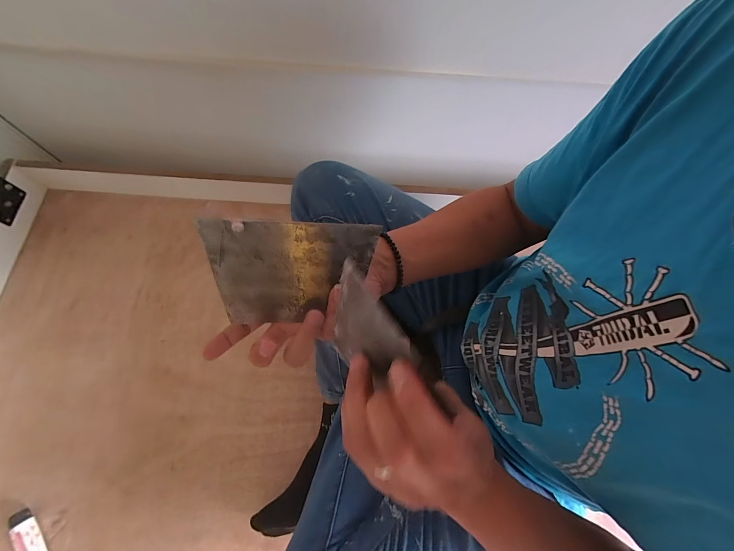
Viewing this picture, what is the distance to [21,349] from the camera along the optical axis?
0.60 metres

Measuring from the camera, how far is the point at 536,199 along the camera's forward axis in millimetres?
363

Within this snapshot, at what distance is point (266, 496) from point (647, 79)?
0.70 meters

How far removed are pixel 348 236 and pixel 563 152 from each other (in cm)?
23.3

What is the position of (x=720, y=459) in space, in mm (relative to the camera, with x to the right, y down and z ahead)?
(190, 99, 173)

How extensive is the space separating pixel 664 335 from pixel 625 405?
5.7cm

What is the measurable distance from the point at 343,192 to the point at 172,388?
0.48 m

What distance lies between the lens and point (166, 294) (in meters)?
0.64

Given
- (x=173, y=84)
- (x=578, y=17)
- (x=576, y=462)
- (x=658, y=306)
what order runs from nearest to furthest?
(x=658, y=306) → (x=576, y=462) → (x=578, y=17) → (x=173, y=84)

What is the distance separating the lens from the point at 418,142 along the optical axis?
0.66 metres

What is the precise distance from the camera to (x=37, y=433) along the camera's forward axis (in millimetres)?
560

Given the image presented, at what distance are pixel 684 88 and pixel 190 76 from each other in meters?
0.62

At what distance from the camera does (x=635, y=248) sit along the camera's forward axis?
0.751 ft

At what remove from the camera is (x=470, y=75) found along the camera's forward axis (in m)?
0.49

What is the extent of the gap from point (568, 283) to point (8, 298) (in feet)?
3.13

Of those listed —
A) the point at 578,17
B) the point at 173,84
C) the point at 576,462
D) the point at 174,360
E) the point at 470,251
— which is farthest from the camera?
the point at 174,360

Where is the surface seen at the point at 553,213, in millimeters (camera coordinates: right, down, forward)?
(203, -67, 350)

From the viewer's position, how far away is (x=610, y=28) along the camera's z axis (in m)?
0.44

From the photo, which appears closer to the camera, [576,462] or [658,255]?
[658,255]

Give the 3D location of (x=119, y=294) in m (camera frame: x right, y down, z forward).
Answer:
(-0.493, 0.038, 0.640)

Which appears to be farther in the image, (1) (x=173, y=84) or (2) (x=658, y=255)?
(1) (x=173, y=84)

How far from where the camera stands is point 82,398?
1.907 feet

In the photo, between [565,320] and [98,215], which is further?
[98,215]
